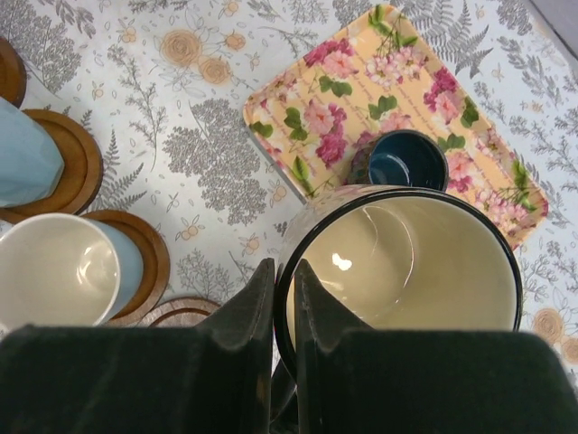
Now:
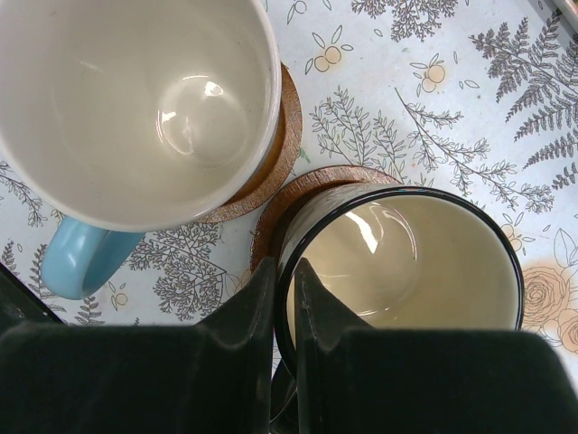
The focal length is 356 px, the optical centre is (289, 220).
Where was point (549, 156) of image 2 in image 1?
hidden
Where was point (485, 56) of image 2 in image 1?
[282, 235]
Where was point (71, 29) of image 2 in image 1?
[31, 244]
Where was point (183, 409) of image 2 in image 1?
on the gripper
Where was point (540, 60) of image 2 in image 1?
hidden
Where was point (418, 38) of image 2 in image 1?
[243, 224]
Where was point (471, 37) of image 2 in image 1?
[274, 225]
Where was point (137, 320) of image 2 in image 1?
hidden
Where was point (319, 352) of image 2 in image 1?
on the gripper
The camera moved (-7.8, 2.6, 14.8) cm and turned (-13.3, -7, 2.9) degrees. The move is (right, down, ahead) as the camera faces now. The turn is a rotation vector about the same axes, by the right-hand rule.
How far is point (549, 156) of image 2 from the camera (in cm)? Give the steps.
Same point in image 1: hidden, so can't triangulate
Depth ≈ 21.2 cm
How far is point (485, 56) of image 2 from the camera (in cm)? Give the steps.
Same point in image 1: (282, 235)
Lens distortion: small
With the camera's turn undone = (282, 235) rotated by (13.3, 7, -2.9) degrees = (325, 151)
Parallax in x = 325 − 485 = -160 px
Pixels from centre = 325 − 289 = 36 px
Depth = (focal length × move right − pixels from centre × move ahead) / parallax = (356 × (-7.8) − 36 × 14.8) / (-160) = (-2776.8 − 532.8) / (-160) = -3309.6 / (-160) = 20.7 cm
